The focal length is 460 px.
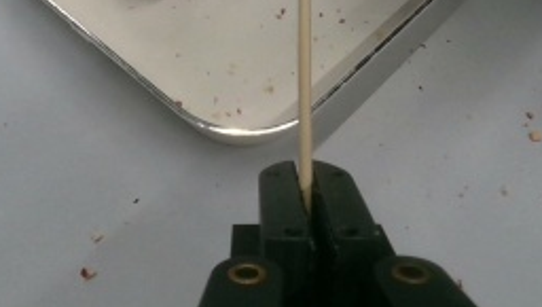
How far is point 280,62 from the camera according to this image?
0.173 metres

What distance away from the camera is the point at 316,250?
0.083 metres

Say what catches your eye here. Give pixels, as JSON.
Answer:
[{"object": "tray", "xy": [227, 121]}, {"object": "skewer", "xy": [303, 47]}]

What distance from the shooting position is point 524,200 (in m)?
0.157

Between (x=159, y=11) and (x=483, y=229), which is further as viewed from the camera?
(x=159, y=11)

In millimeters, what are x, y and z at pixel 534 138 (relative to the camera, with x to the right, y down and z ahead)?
(96, -5, 171)

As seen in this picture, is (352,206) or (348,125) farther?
(348,125)

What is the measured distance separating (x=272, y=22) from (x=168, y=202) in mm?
84

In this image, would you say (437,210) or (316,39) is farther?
(316,39)

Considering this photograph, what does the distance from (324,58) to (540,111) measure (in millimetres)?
84

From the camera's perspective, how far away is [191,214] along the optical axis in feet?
0.466

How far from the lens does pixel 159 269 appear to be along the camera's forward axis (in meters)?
0.132

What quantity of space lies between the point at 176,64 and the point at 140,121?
2.6cm

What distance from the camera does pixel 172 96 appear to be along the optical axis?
16.1 centimetres

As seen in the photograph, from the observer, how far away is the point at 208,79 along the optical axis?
0.543 feet

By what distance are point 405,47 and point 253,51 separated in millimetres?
62

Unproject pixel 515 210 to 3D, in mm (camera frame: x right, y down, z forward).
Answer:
(81, 19, 155)

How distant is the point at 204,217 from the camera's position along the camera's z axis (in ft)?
0.466
